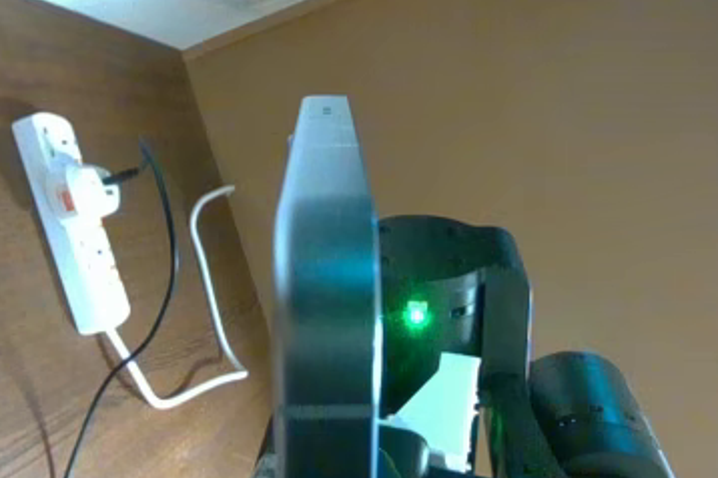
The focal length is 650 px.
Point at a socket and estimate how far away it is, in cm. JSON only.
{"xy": [43, 131], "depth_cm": 58.5}
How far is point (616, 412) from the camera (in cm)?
27.0
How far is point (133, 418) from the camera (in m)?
0.638
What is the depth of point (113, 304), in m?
0.616
